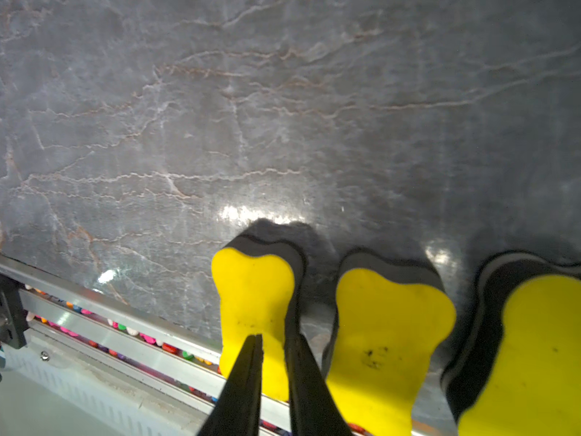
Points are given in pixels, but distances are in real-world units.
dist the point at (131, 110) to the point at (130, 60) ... 2.1 cm.
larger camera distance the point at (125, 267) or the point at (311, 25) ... The point at (125, 267).
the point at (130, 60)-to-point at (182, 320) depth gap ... 4.0 cm.
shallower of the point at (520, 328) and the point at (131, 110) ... The point at (520, 328).
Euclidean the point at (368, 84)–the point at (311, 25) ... 2.9 cm.
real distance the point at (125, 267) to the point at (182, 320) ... 4.9 cm.
